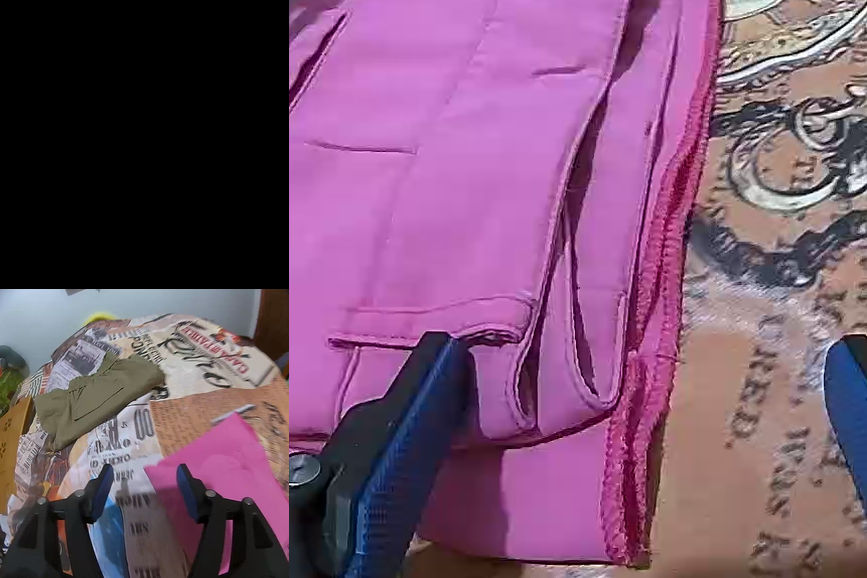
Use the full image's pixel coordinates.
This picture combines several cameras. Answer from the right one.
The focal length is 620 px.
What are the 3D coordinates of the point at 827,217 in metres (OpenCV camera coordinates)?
(0.058, -0.016, 0.137)

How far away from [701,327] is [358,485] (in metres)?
0.081

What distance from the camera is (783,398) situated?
121mm

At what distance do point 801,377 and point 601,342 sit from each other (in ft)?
0.137

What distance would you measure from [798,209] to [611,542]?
0.087 metres

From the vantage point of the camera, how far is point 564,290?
0.123m

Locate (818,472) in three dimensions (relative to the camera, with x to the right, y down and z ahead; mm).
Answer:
(46, 37, 112)

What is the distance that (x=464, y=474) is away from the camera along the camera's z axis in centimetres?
11.5

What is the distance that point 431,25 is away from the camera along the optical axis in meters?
0.174

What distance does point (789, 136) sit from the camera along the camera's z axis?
154 millimetres

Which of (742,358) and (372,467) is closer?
(372,467)

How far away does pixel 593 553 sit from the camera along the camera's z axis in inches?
4.21

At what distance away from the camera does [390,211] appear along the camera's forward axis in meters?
0.140

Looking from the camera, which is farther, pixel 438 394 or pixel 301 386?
pixel 301 386

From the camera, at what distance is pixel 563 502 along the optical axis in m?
0.109

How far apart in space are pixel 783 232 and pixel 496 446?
3.12 inches
